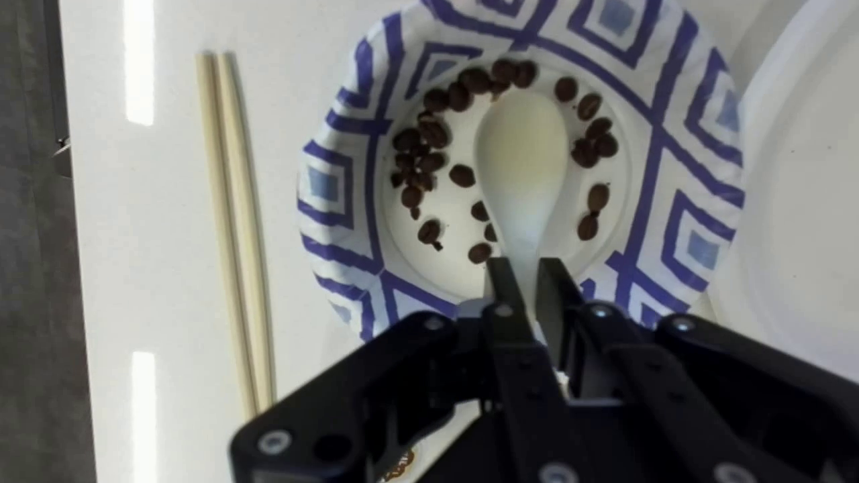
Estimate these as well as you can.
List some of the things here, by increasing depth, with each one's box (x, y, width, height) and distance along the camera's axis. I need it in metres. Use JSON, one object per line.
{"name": "blue patterned paper bowl", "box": [298, 0, 446, 340], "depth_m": 0.154}
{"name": "brown coffee bean", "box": [513, 61, 24, 28], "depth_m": 0.169}
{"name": "brown coffee bean", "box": [458, 68, 33, 27], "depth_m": 0.170}
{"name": "brown coffee bean", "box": [554, 77, 24, 26], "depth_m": 0.172}
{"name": "brown coffee bean", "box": [577, 93, 25, 28], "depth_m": 0.173}
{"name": "brown coffee bean", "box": [423, 89, 26, 24], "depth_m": 0.174}
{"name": "brown coffee bean", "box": [448, 82, 24, 30], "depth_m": 0.174}
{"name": "brown coffee bean", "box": [585, 117, 28, 24], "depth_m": 0.177}
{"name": "brown coffee bean", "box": [595, 133, 24, 25], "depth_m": 0.180}
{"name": "brown coffee bean", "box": [392, 127, 29, 25], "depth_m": 0.180}
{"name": "brown coffee bean", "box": [572, 139, 27, 29], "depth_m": 0.182}
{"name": "brown coffee bean", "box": [417, 152, 29, 21], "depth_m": 0.185}
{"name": "brown coffee bean", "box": [449, 164, 27, 24], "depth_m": 0.187}
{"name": "brown coffee bean", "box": [587, 184, 22, 29], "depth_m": 0.190}
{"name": "brown coffee bean", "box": [401, 186, 22, 23], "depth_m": 0.190}
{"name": "brown coffee bean", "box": [417, 219, 24, 25], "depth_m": 0.195}
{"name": "brown coffee bean", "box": [577, 215, 22, 26], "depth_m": 0.195}

